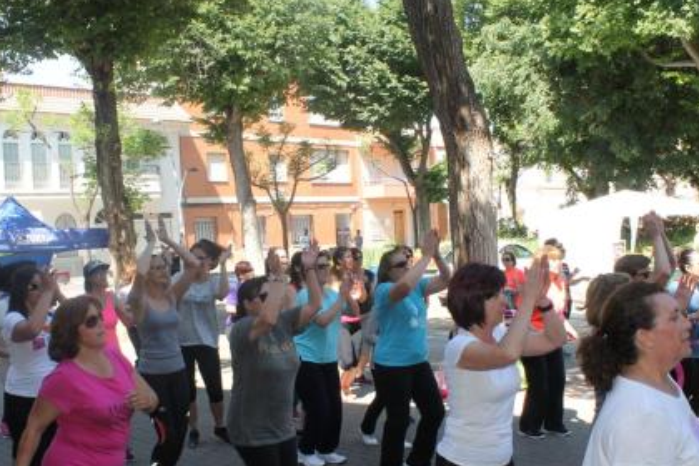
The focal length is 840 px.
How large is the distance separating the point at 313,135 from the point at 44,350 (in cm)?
4471

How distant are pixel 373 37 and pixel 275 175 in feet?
31.4

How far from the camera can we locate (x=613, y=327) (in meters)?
2.72

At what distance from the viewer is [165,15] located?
1468cm

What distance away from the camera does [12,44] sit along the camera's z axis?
13.9 meters

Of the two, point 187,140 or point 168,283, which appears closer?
point 168,283

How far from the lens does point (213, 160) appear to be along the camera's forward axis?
4511 cm

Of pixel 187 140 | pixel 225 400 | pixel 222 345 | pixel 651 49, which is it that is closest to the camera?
pixel 225 400

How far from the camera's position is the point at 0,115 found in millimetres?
36157

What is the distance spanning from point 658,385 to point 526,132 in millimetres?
30513

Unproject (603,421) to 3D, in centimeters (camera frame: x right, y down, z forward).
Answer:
(77, 57, 255)

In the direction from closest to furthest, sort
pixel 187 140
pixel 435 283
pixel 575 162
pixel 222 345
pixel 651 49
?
pixel 435 283 → pixel 222 345 → pixel 651 49 → pixel 575 162 → pixel 187 140

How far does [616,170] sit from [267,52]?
1301cm

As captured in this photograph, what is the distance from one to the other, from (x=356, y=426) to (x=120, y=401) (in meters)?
4.93

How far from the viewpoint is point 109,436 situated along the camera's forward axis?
3.80m

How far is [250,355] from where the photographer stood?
4.74m

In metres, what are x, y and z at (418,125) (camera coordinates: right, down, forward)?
(3.01, -4.68, 37.17)

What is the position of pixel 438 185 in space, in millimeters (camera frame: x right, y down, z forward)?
(4524, -2400, 43141)

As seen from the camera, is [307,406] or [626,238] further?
[626,238]

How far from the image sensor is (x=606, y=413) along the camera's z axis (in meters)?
2.54

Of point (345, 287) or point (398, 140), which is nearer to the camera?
point (345, 287)

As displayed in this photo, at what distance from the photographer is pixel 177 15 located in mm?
15090

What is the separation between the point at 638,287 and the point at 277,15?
87.8 feet
